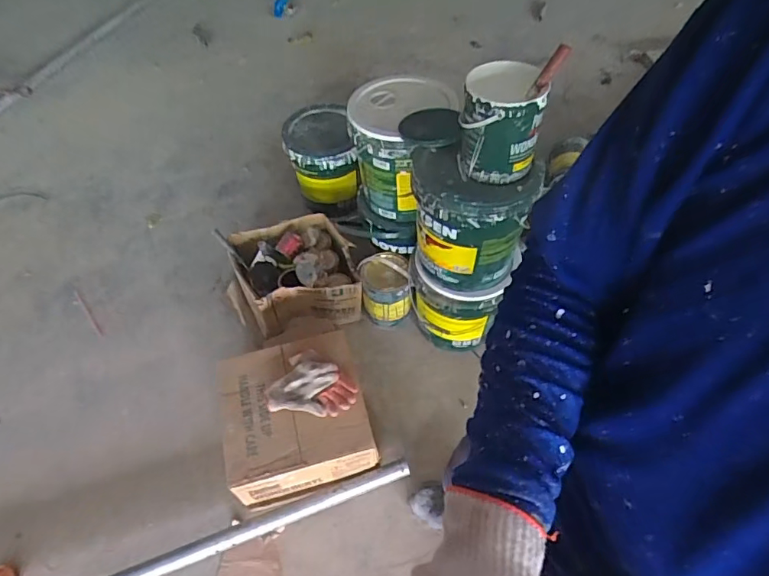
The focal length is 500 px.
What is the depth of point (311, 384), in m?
1.289
